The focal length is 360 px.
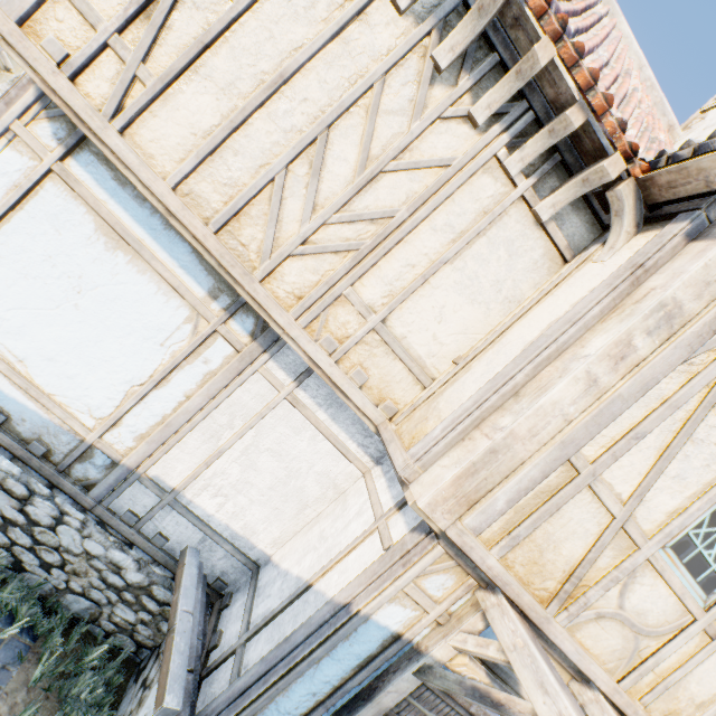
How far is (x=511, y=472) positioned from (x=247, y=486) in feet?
9.66

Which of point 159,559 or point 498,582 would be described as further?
point 159,559

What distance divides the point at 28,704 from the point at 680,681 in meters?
5.84

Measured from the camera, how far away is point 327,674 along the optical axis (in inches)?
114

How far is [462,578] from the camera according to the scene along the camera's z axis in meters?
2.86

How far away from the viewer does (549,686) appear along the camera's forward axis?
6.98 ft

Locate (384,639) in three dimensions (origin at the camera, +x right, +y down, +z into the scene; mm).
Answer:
(212, 2269, 2887)

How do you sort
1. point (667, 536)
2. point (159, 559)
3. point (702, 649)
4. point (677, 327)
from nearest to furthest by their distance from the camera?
point (677, 327) → point (667, 536) → point (702, 649) → point (159, 559)

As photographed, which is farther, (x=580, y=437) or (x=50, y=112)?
(x=50, y=112)

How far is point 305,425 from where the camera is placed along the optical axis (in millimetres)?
4070

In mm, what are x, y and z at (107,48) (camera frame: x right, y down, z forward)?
(-1854, -2293, 2654)

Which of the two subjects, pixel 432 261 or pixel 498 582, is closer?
pixel 498 582

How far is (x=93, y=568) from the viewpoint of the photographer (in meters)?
3.88

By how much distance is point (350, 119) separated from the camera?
2953 millimetres

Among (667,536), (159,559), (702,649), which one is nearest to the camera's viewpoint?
(667,536)

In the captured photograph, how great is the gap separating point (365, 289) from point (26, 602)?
4791 mm

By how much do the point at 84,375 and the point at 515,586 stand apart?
14.3 ft

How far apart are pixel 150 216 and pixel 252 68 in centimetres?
161

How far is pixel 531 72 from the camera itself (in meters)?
2.70

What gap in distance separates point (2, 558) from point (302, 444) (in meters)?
3.24

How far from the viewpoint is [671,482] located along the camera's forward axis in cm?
268

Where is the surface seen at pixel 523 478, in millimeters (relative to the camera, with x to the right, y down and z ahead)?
(1133, 825, 2457)

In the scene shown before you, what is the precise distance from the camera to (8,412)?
12.0 ft
